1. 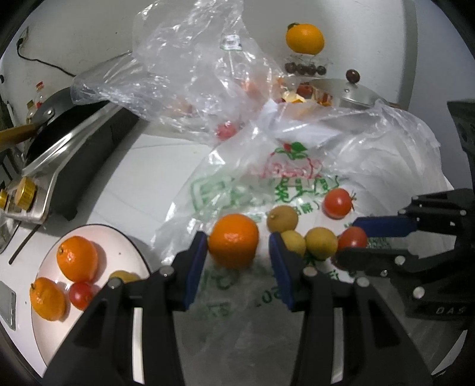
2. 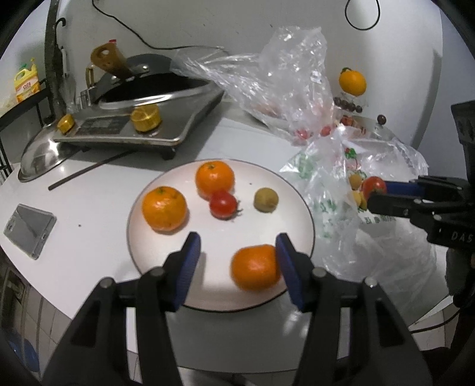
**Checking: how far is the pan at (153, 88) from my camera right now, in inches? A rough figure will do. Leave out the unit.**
12

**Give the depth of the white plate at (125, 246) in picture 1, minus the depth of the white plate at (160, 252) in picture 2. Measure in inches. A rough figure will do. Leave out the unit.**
-1

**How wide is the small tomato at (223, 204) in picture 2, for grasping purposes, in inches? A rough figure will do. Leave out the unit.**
1

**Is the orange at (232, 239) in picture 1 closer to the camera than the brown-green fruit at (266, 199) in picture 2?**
yes

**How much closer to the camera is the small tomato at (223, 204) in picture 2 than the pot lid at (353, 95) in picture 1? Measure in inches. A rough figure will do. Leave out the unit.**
2

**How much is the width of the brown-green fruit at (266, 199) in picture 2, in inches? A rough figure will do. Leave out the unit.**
1

